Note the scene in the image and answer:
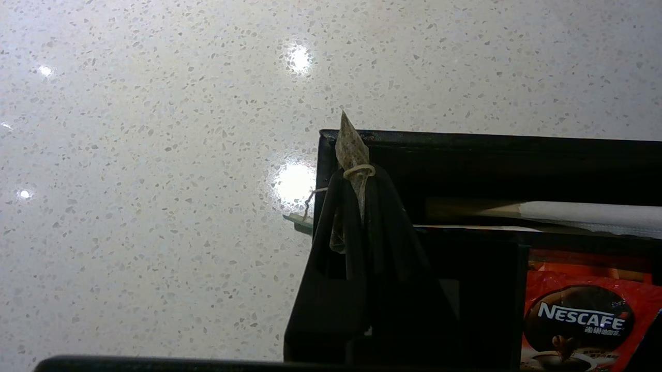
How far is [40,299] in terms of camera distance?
0.701 ft

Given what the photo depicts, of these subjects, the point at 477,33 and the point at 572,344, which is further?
the point at 477,33

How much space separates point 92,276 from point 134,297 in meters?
0.033

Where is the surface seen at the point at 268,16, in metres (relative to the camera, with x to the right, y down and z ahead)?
(-0.049, -0.130, 0.253)

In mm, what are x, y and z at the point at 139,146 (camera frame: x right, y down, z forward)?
(-137, -29, 235)

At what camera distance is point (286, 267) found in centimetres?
21.4

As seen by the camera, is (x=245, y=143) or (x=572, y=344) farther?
(x=245, y=143)

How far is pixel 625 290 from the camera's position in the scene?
5.78 inches

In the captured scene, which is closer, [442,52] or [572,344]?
[572,344]

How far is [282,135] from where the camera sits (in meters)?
0.232

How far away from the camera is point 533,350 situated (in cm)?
16.3

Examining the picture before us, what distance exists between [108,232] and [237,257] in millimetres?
90

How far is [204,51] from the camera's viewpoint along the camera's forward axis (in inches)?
9.82

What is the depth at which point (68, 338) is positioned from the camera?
8.15 inches

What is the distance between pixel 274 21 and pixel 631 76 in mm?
259

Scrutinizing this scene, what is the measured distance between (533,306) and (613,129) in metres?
0.152

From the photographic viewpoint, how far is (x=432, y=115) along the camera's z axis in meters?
0.233
